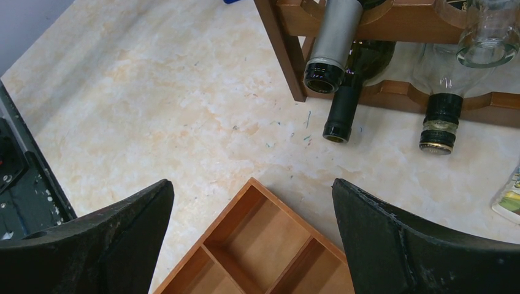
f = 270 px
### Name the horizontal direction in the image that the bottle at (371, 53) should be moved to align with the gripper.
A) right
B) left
B)

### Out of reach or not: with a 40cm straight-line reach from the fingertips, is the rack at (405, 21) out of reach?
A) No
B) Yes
A)

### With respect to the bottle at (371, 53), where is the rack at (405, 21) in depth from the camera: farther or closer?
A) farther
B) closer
B)

